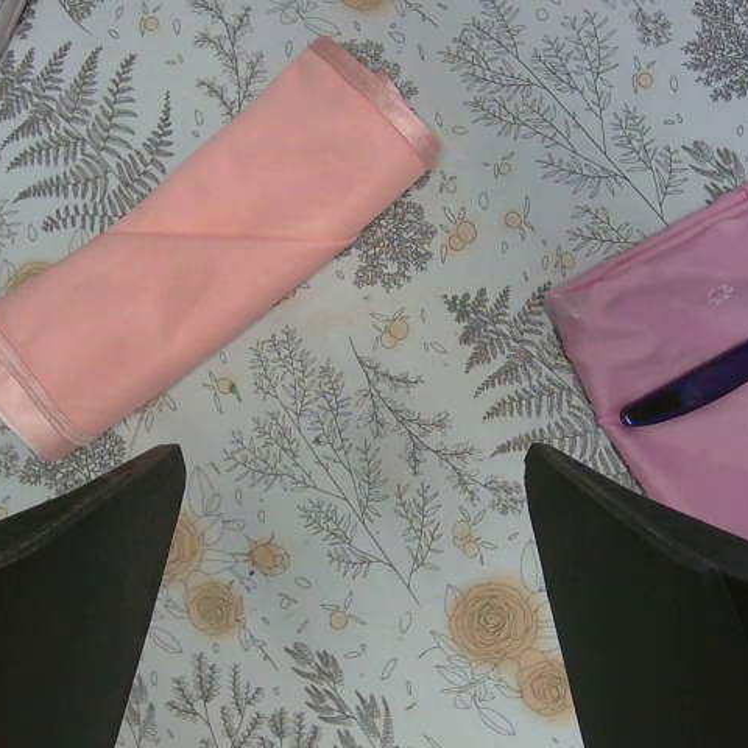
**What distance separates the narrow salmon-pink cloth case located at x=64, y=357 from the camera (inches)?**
11.6

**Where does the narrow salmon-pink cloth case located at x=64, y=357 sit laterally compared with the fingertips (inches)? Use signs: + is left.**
+5.5

